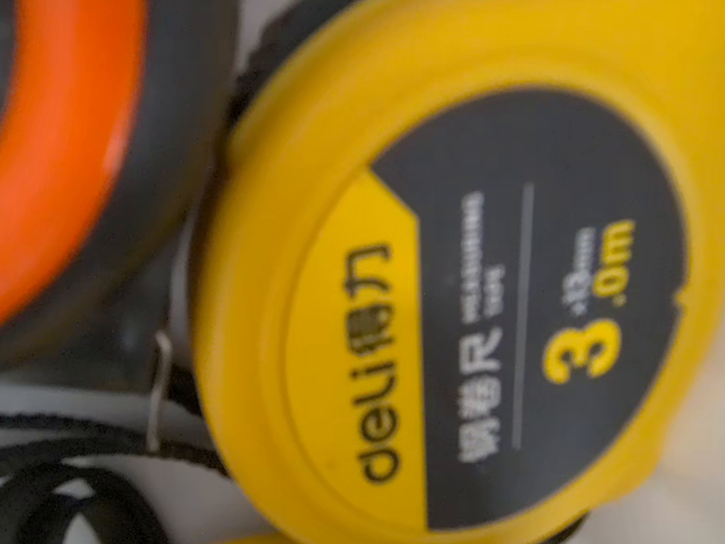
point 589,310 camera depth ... 5.3 centimetres
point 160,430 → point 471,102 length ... 5.6 centimetres
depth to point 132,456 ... 7.3 centimetres
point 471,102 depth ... 4.6 centimetres
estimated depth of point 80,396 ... 6.7 centimetres
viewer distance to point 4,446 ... 6.7 centimetres
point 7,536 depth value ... 6.8 centimetres
